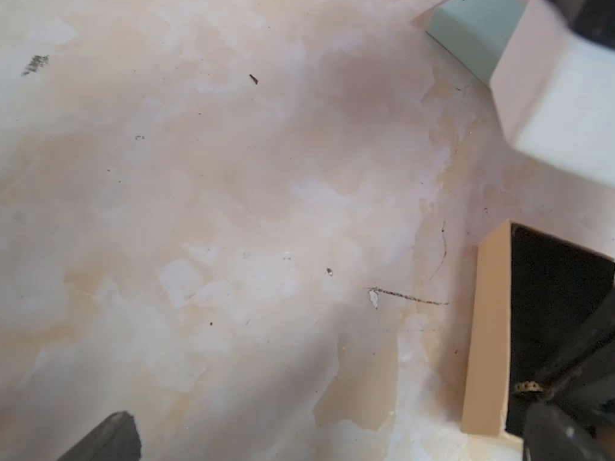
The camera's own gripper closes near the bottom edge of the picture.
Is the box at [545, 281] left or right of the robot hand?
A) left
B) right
B)
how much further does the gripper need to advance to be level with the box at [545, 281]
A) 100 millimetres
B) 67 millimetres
B)
